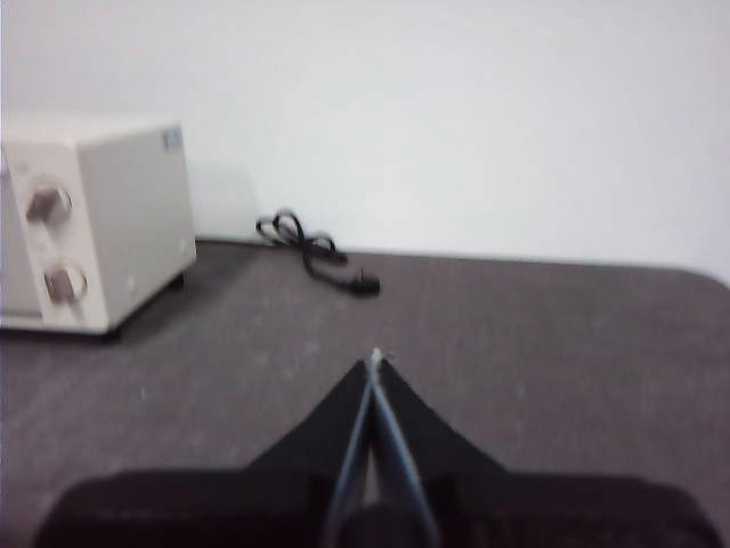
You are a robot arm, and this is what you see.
Q: What is the distance between the camera and the spot at pixel (x=11, y=231)?
1. 249 millimetres 2. 449 millimetres 3. 809 millimetres 4. 138 millimetres
A: 2.
Q: What is the distance between the camera and the spot at pixel (x=608, y=301)?
1. 639 millimetres 2. 1000 millimetres 3. 1565 millimetres 4. 2450 millimetres
A: 1.
Q: What is the distance between the camera and the spot at pixel (x=363, y=201)?
1. 776 millimetres 2. 391 millimetres
A: 1.
Q: What is the distance between the camera and the spot at pixel (x=151, y=425)?
1. 255 millimetres 2. 399 millimetres
A: 2.
Q: What is the distance between the camera and the spot at pixel (x=303, y=236)?
1. 360 millimetres 2. 780 millimetres
A: 2.
